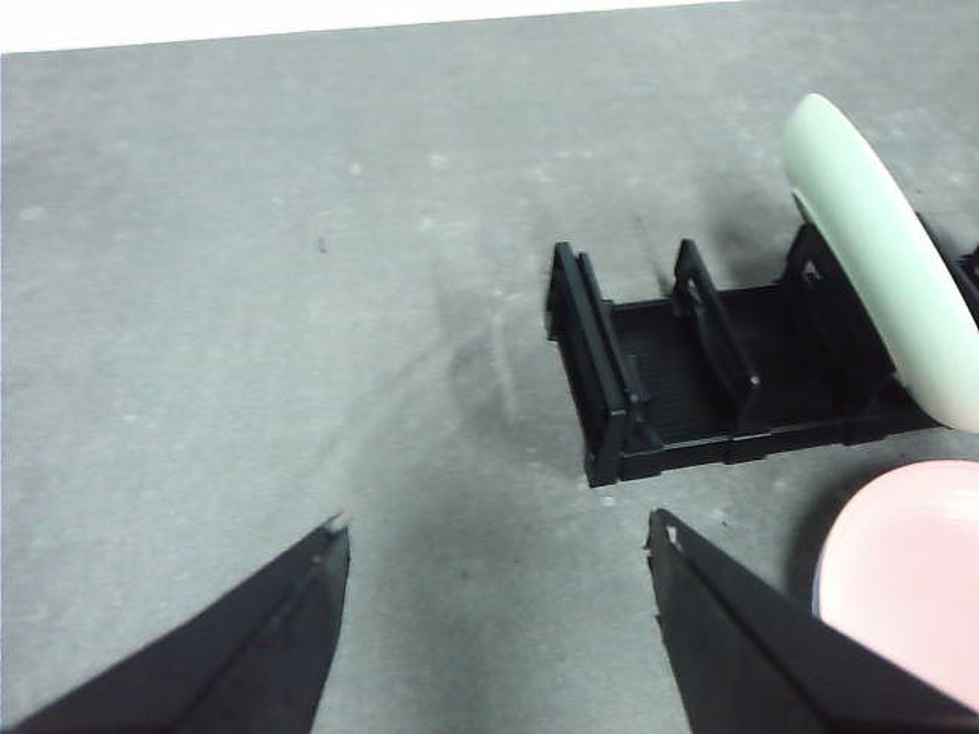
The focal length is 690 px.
[request] How far do the arm's fingertips sit from the rack at (675,381)?
A. 43 in
B. 7 in
C. 13 in
D. 24 in
[reply] C.
